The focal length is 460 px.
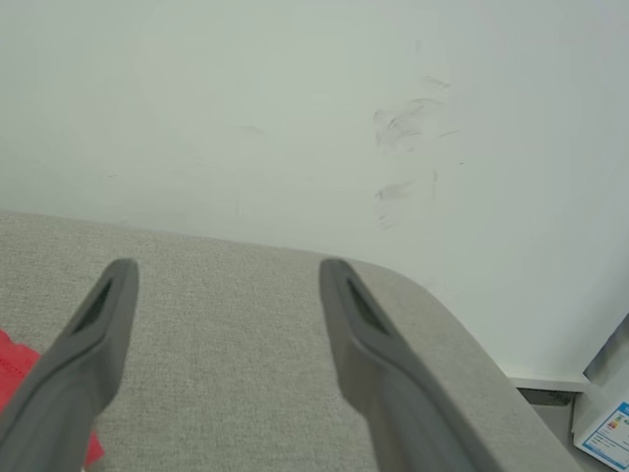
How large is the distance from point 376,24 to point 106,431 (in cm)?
51.0

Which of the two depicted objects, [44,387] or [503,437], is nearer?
[44,387]

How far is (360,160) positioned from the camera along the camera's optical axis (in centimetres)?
62.6

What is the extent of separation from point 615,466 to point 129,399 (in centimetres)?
94.2

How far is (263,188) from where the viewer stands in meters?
0.606

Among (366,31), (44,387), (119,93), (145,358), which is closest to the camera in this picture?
(44,387)

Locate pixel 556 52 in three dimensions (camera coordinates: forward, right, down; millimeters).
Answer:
(629, 295, -227)

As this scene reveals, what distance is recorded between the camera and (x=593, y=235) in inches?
31.73

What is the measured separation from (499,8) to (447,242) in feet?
1.033

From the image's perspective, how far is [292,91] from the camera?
1.821ft

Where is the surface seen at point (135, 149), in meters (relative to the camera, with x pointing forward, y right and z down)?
(0.532, -0.218, -0.107)

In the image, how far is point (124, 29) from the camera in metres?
0.468

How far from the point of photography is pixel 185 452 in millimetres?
214

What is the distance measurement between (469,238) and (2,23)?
677mm

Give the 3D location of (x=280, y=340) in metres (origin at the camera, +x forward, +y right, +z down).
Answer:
(0.317, -0.024, 0.073)

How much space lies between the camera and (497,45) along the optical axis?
1.972 ft

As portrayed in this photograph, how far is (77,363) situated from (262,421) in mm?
195

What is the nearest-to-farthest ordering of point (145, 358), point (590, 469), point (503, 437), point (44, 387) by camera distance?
point (44, 387)
point (145, 358)
point (503, 437)
point (590, 469)

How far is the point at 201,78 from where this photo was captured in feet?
1.694

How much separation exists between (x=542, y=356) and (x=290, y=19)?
30.50 inches

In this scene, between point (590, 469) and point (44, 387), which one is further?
point (590, 469)

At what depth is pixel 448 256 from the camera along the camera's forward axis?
2.456ft

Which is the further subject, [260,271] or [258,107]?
[258,107]
